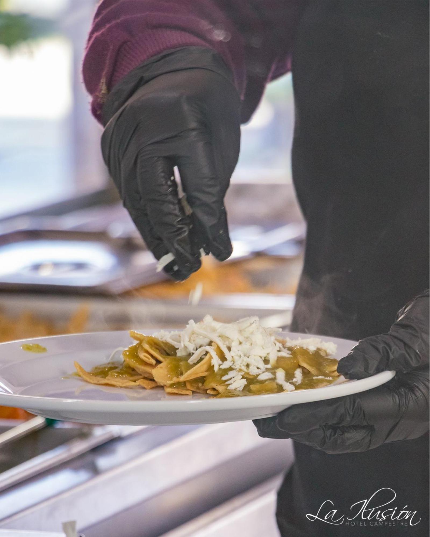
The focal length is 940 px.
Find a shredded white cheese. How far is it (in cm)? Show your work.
Location: (241, 349)
Edge pixels: (154, 334), (333, 354)
Size in pixels = √((333 − 154)² + (354 − 334)²) = 180 px
Actual size ≈ 12.1 cm
Depth = focal length × actual size / size in pixels = 940 × 12.1 / 180 = 63.2 cm
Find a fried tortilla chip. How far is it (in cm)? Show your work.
Location: (103, 379)
Edge pixels: (76, 370), (136, 385)
Size in pixels = √((136 − 76)² + (385 − 370)²) = 62 px
Actual size ≈ 4.1 cm
Depth = focal length × actual size / size in pixels = 940 × 4.1 / 62 = 62.2 cm
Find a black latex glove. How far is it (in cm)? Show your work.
Location: (172, 140)
Edge pixels: (172, 52), (180, 279)
Size in pixels = √((180 − 172)² + (279 − 52)²) = 227 px
Actual size ≈ 16.5 cm
Depth = focal length × actual size / size in pixels = 940 × 16.5 / 227 = 68.3 cm
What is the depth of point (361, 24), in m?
0.690
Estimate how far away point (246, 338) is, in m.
0.634
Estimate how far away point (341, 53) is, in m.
0.698
